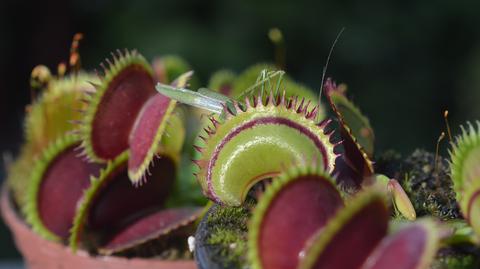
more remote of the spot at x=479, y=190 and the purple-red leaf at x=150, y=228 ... the purple-red leaf at x=150, y=228
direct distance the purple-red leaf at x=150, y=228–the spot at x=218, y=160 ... 5 cm
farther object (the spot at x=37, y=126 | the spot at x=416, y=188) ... the spot at x=37, y=126
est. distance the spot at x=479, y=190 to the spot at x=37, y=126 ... 13 cm
